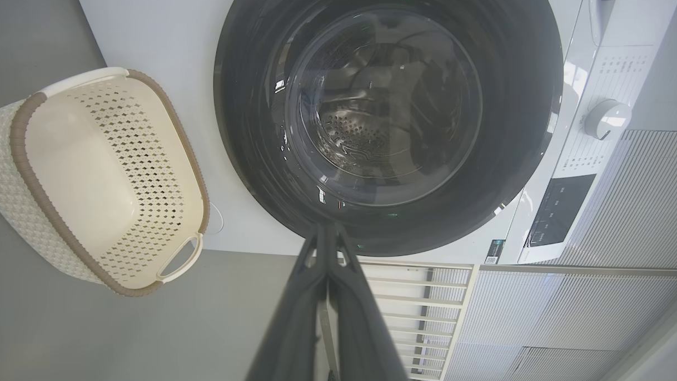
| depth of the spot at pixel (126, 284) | 36 centimetres. |
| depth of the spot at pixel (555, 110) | 31 centimetres. |
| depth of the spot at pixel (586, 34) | 29 centimetres. |
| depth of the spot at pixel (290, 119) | 41 centimetres. |
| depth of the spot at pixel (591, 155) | 37 centimetres. |
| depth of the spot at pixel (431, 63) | 36 centimetres. |
